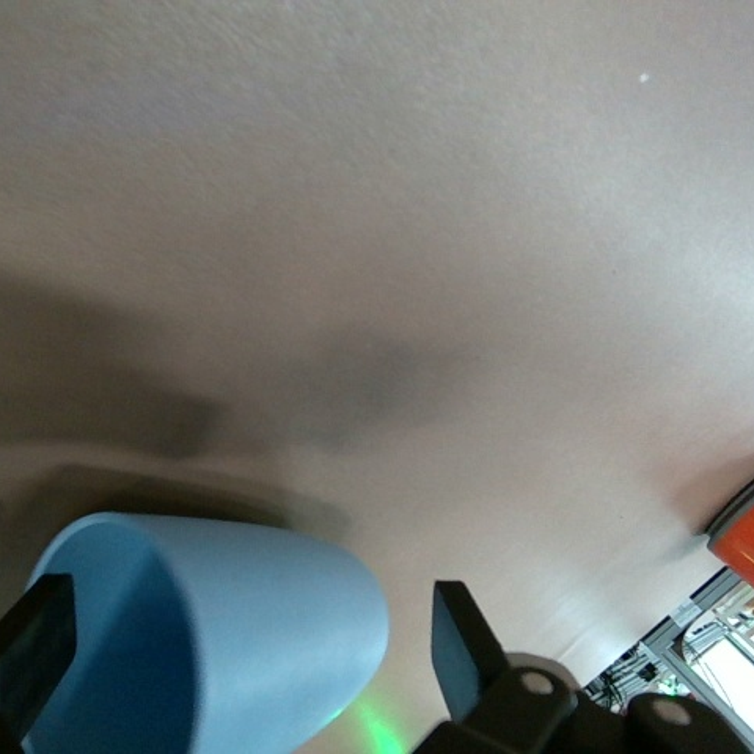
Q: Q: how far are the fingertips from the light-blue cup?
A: 2.5 cm
